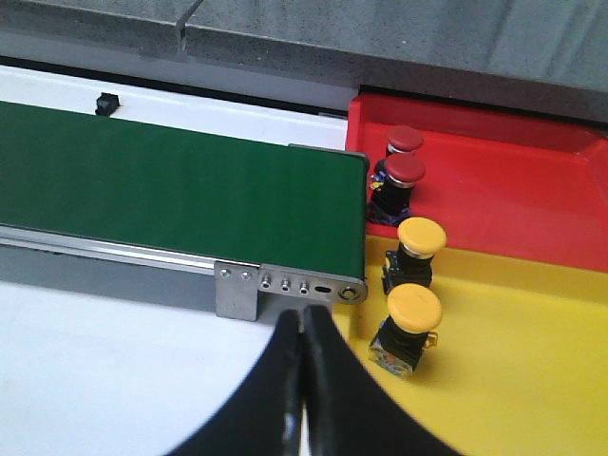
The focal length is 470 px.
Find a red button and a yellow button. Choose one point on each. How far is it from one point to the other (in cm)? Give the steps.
Red button: pixel (406, 138), depth ≈ 46.1 cm
Yellow button: pixel (414, 308), depth ≈ 31.9 cm
Gap across the image ≈ 14.2 cm
Depth gap = 46.1 - 31.9 = 14.2 cm
Distance = √(gap across the image² + depth gap²) = √(14.2² + 14.2²) = 20.1 cm
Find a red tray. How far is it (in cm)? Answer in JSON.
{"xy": [514, 185], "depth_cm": 54.5}
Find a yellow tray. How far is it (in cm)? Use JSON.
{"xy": [511, 382], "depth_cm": 36.6}
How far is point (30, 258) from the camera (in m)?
0.414
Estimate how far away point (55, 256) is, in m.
0.419
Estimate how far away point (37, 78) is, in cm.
61.7
